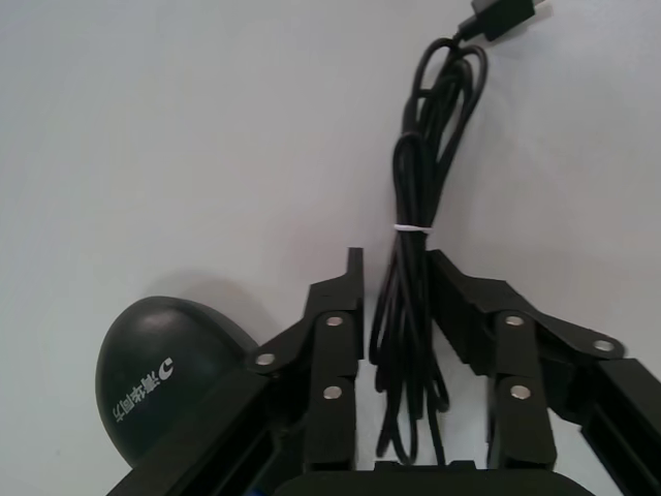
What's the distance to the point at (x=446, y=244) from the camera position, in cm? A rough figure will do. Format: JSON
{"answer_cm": 16}

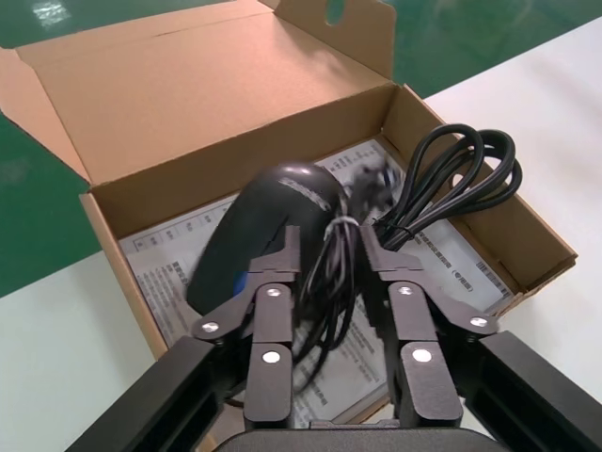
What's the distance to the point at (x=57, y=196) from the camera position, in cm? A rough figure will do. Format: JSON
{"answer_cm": 30}

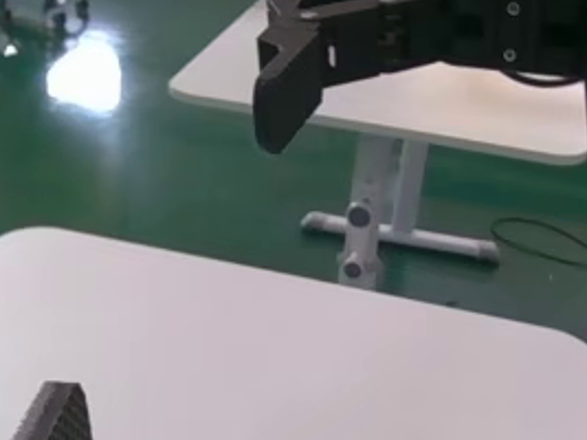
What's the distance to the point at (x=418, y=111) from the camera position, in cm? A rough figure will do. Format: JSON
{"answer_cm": 140}

